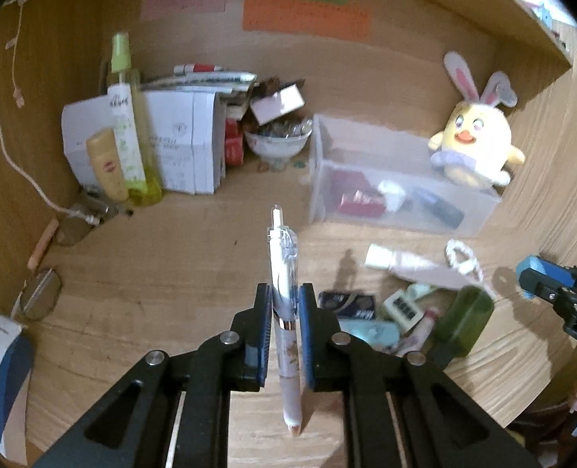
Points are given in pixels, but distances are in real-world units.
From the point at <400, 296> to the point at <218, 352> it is 17 cm.
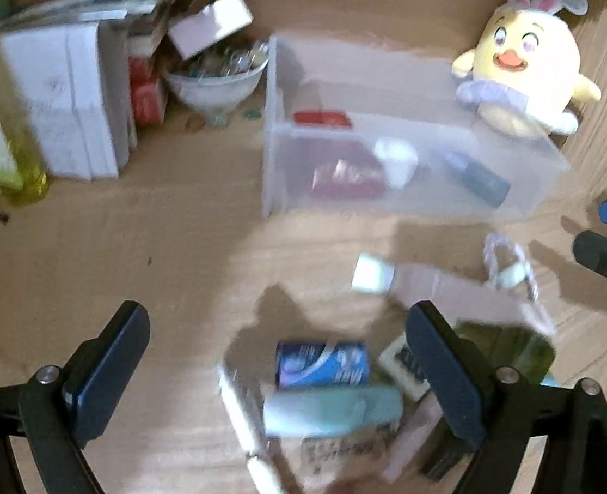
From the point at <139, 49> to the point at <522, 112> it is 37 cm.
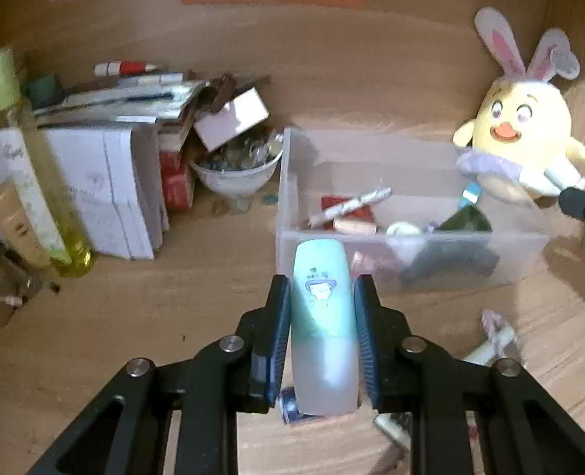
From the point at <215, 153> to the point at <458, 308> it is 28 cm.
